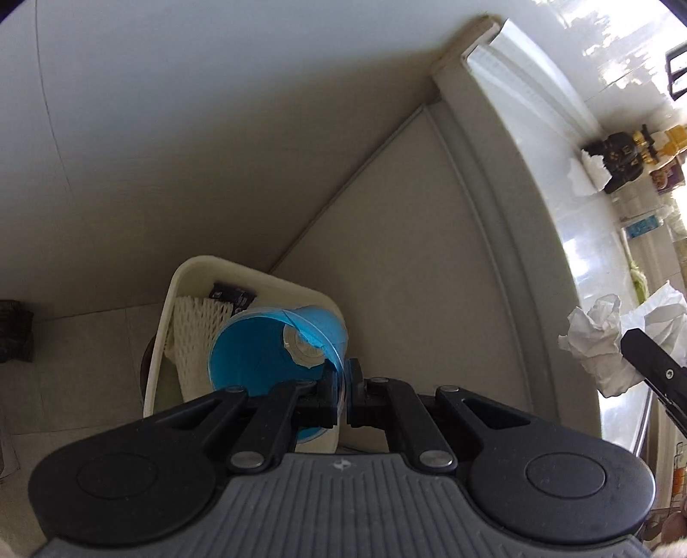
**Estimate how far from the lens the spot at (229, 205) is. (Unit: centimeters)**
I'd estimate 33.6 cm.

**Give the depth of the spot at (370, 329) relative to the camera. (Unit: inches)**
It's 14.1 in away.

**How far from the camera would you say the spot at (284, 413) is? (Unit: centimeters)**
Maybe 7.9 cm.

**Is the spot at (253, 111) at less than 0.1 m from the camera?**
No.

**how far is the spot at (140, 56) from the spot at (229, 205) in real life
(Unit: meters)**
Around 0.218 m, point to point.

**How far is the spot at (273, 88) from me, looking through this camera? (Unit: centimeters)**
19.8 cm from the camera.

